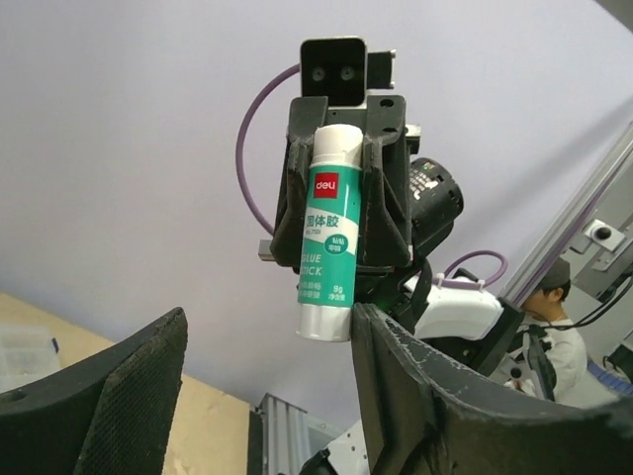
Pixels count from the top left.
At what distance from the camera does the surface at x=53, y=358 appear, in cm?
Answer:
In this image, the depth of the surface at x=53, y=358 is roughly 60.0 cm.
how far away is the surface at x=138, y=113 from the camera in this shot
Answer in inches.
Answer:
The surface at x=138, y=113 appears at a camera distance of 27.3 in.
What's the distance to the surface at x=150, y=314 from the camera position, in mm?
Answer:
In this image, the depth of the surface at x=150, y=314 is roughly 795 mm.
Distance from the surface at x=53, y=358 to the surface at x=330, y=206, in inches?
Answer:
The surface at x=53, y=358 lies at a distance from the surface at x=330, y=206 of about 24.7 in.
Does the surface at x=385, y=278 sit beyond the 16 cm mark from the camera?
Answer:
Yes
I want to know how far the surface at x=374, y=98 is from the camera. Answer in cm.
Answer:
The distance from the camera to the surface at x=374, y=98 is 24.5 cm.
